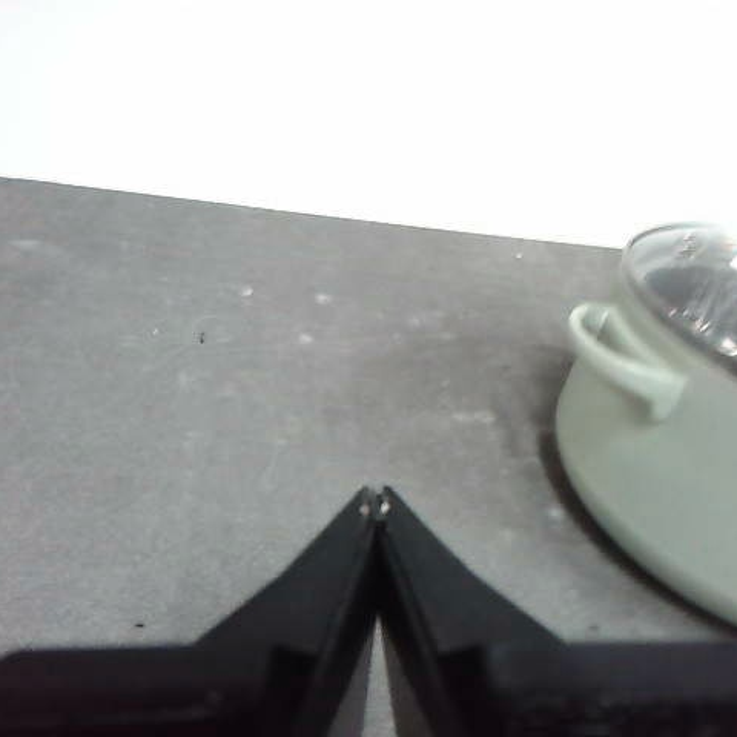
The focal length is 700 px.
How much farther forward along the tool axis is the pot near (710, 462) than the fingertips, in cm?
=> 16.9
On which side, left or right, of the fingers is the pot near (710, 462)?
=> right
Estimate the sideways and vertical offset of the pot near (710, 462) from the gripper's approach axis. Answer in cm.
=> 15.2 right and 8.0 down
